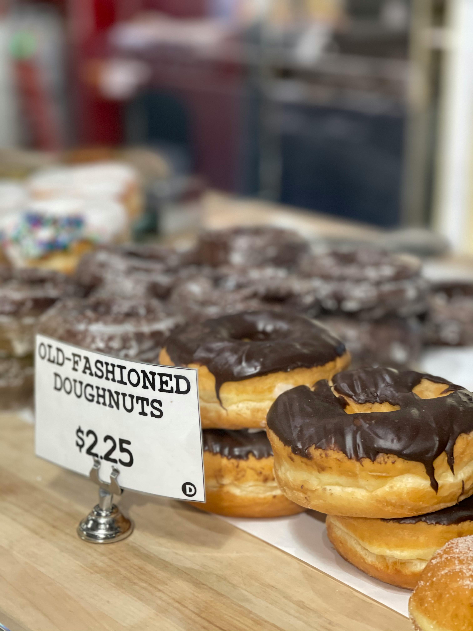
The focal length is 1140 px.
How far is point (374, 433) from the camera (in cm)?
47.1
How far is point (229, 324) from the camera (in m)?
0.577
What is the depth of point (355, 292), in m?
0.698
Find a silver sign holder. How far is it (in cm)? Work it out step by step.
Position in the image: (105, 512)
Endpoints: (97, 458), (105, 542)
Size in the image = √((105 - 97)² + (542 - 458)²) = 84 px
Physical size ≈ 4.0 cm
Distance = focal length × physical size / size in the image = 1140 × 4.0 / 84 = 54.3 cm
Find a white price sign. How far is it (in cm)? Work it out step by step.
Position in the image: (119, 419)
Endpoints: (34, 371), (202, 465)
Size in the image = √((202 - 34)² + (465 - 371)²) = 193 px
Physical size ≈ 9.0 cm
Distance = focal length × physical size / size in the image = 1140 × 9.0 / 193 = 53.2 cm
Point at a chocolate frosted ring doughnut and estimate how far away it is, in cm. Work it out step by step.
Position in the image: (251, 362)
Endpoints: (159, 362), (344, 347)
Size in the image = √((344 - 159)² + (362 - 347)²) = 186 px
Physical size ≈ 8.8 cm
Distance = focal length × physical size / size in the image = 1140 × 8.8 / 186 = 53.9 cm
